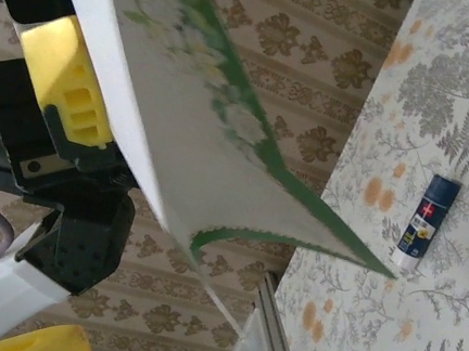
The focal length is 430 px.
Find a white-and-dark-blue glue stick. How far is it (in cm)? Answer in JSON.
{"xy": [441, 193], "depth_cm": 39.9}
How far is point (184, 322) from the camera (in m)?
0.819
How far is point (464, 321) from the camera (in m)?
0.349
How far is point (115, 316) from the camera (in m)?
0.783
